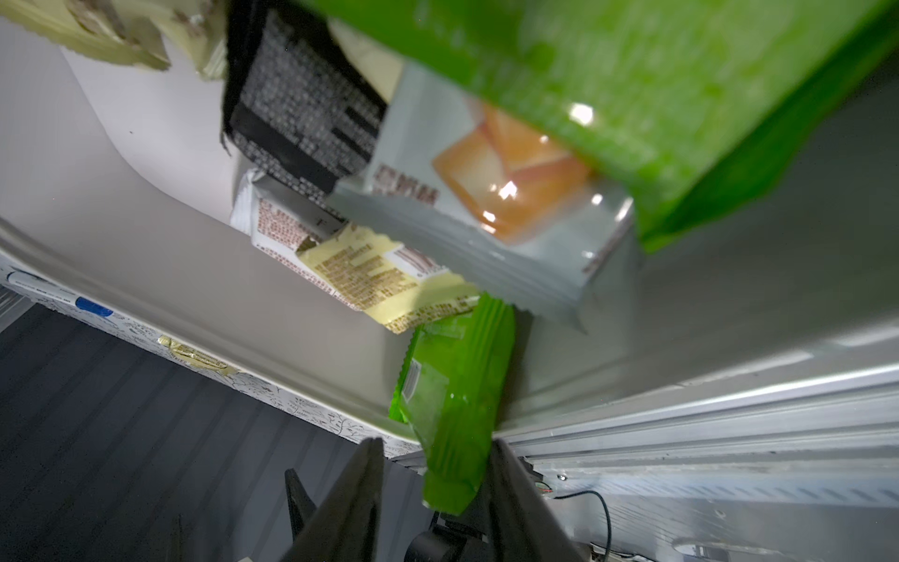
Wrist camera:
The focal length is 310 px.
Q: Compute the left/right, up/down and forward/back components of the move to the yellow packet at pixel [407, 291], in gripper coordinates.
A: Left: 1.0 centimeters, up: 3.8 centimeters, forward: 2.6 centimeters.
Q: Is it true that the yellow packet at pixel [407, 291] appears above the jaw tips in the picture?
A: Yes.
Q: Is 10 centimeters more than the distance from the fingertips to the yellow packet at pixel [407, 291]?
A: Yes.
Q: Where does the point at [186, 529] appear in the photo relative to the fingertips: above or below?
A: Below.
